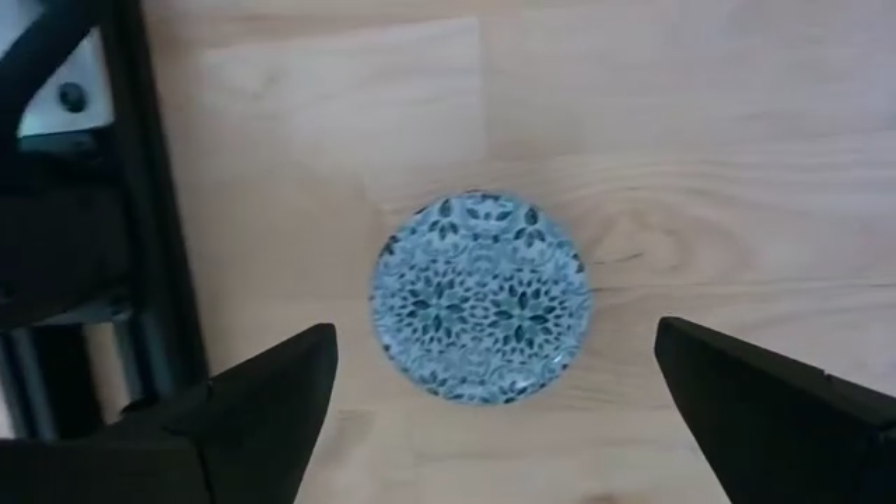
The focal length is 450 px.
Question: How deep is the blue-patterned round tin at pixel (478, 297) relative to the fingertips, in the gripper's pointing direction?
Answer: Still 1.9 cm.

